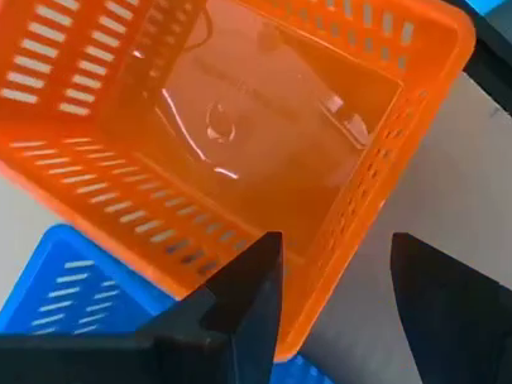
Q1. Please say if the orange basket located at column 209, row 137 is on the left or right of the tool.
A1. left

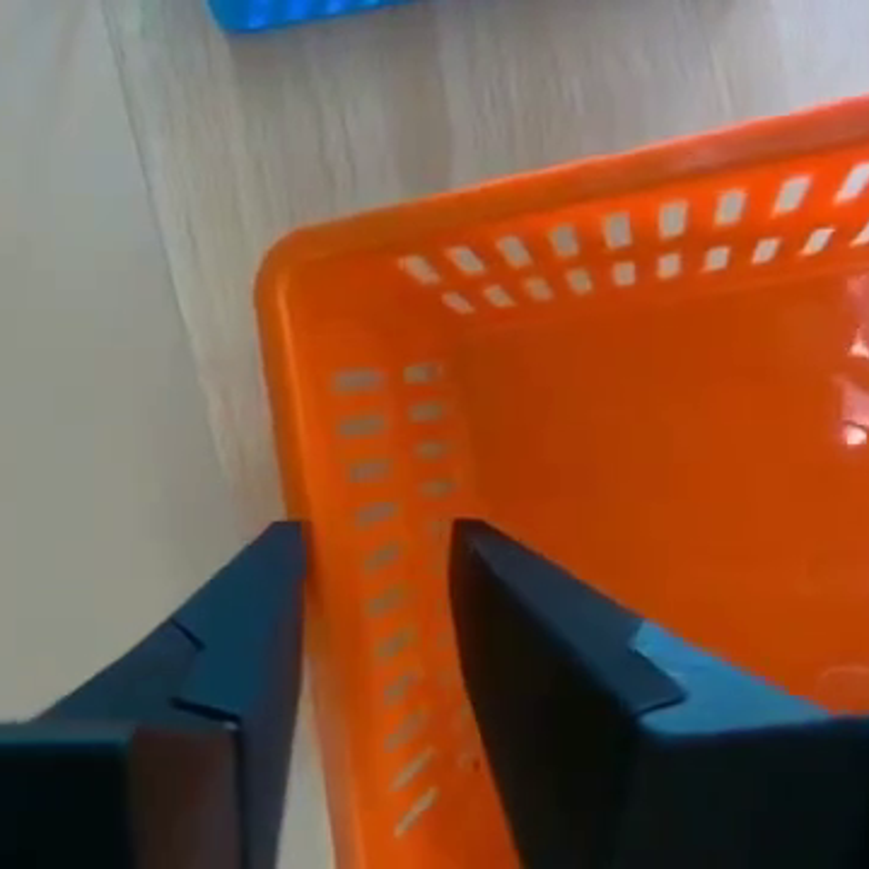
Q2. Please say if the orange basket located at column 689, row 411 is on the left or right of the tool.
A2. right

